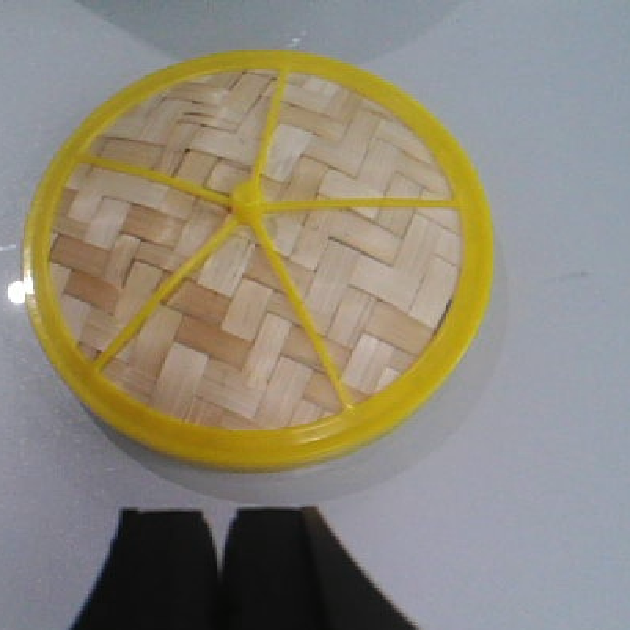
Hey, how wide's the woven lid near (260, 239)? Roughly is fine. Tell me briefly. Answer: The woven lid near (260, 239): about 9 inches.
What is the depth value of the woven lid near (260, 239)? Roughly is fine. Tell me briefly. Answer: Roughly 14 inches from the viewpoint.
